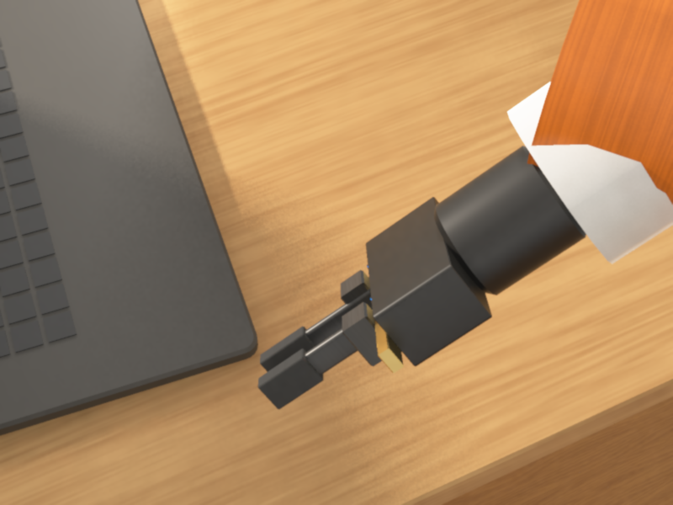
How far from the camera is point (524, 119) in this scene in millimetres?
492

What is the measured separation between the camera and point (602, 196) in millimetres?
473

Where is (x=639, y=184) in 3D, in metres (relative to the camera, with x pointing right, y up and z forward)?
(0.126, 0.028, 0.471)

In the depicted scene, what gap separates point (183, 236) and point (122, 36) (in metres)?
0.17

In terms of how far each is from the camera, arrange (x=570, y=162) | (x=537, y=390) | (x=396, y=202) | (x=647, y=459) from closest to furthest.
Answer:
(x=570, y=162) → (x=537, y=390) → (x=396, y=202) → (x=647, y=459)

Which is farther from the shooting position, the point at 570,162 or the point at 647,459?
the point at 647,459

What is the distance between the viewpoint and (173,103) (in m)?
0.74

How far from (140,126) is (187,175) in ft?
0.16

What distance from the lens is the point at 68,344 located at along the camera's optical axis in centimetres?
64.6

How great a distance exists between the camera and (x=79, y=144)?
2.358 feet

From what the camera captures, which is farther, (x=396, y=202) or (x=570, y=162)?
(x=396, y=202)

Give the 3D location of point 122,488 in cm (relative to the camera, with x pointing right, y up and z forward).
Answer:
(-11.6, -12.8, 61.5)

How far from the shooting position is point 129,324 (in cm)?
65.3

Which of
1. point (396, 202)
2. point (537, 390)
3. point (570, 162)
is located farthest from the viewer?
point (396, 202)

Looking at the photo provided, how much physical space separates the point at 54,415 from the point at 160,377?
0.06m

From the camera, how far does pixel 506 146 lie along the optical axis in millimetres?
737

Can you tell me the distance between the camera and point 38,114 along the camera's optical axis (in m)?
0.73

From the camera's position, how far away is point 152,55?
0.76 meters

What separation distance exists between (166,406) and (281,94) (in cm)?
23.2

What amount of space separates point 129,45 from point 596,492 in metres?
0.80

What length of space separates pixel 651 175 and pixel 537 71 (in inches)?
12.35

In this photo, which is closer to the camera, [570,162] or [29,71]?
[570,162]

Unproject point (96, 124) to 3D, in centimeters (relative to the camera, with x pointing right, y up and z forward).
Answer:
(-15.4, 8.2, 72.7)
